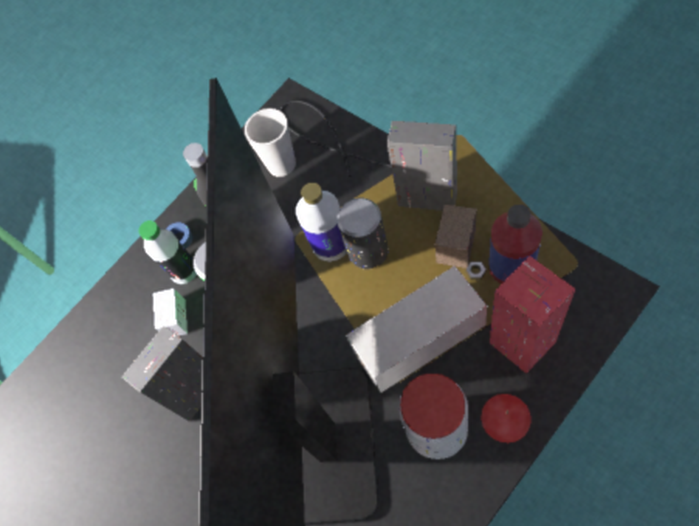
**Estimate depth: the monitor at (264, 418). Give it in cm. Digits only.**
70.5

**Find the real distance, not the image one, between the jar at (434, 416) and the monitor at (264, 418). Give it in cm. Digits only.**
24.1

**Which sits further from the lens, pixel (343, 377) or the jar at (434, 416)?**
pixel (343, 377)

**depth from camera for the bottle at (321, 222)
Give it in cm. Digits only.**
101.4

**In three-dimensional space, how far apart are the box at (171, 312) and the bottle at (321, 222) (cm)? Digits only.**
28.8

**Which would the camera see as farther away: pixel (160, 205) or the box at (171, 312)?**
pixel (160, 205)

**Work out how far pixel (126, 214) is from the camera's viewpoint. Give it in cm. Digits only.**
211.9

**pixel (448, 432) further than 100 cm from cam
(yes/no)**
No.

